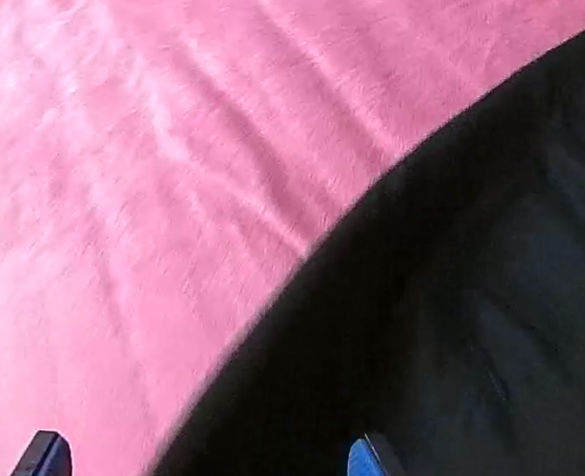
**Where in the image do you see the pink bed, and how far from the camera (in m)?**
(176, 57), 0.334 m

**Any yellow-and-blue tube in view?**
No.

